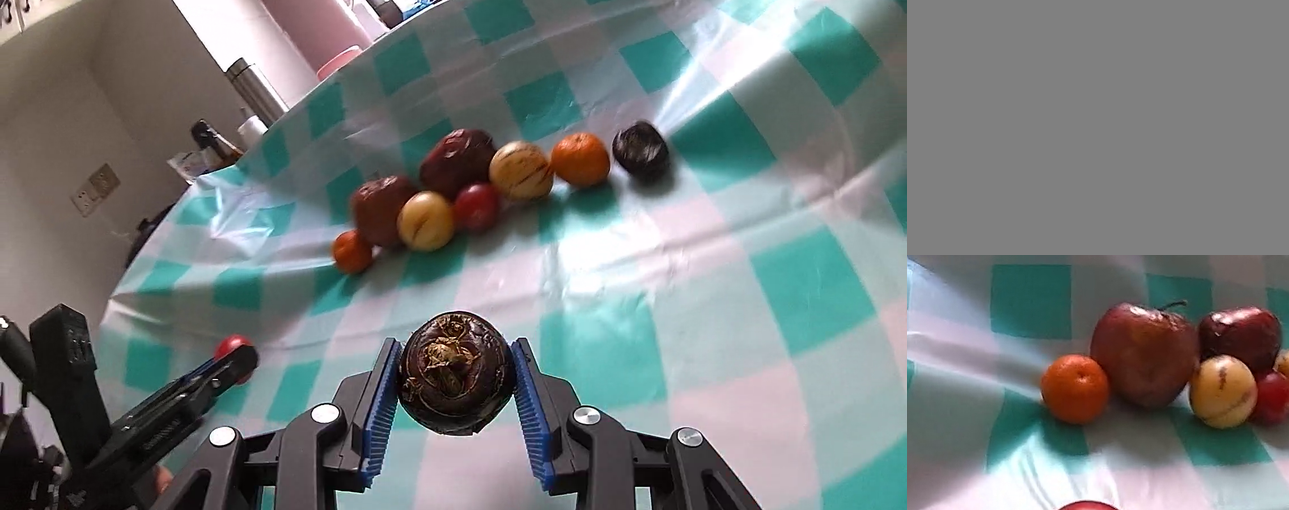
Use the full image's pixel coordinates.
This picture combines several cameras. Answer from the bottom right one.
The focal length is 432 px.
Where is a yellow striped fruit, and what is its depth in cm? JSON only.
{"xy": [1222, 392], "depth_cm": 24.4}
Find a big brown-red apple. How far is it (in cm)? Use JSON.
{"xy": [1144, 355], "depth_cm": 24.2}
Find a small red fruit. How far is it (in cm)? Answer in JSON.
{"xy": [1278, 397], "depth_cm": 26.4}
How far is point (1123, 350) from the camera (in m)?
0.244
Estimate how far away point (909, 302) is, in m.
0.242
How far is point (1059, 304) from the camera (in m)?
0.289
